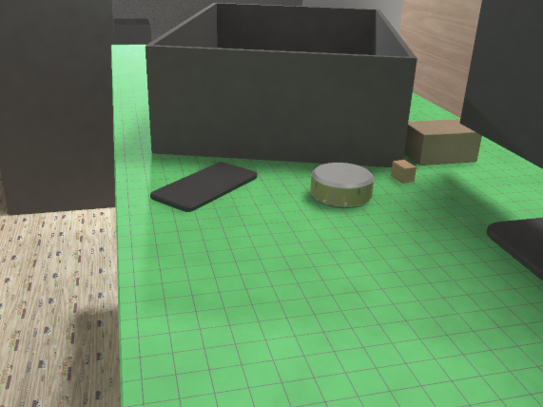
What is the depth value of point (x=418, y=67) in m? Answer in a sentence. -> It's 1.887m away.
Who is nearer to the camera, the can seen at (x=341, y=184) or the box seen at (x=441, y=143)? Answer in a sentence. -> The can is in front.
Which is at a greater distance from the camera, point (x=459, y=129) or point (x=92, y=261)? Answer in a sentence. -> Point (x=92, y=261) lies farther out.
